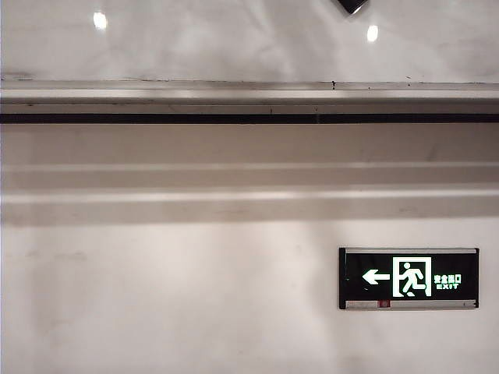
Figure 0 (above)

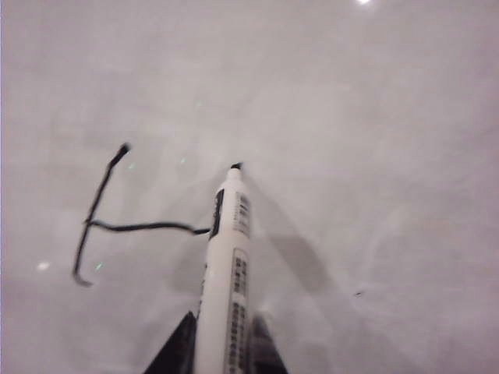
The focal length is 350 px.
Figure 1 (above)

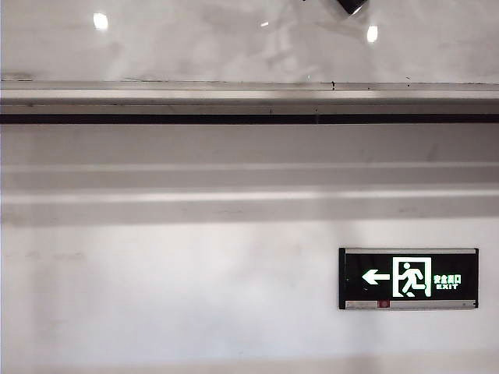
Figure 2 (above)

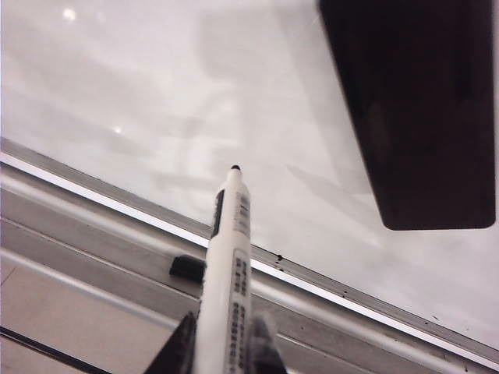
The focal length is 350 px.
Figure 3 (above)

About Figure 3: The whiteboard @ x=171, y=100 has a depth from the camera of 20.2 cm.
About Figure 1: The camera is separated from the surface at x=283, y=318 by 18.4 cm.
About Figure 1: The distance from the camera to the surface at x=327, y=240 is 17.0 cm.
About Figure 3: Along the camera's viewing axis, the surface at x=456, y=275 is 23.9 cm out.
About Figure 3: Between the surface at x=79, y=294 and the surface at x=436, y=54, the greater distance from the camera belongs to the surface at x=79, y=294.
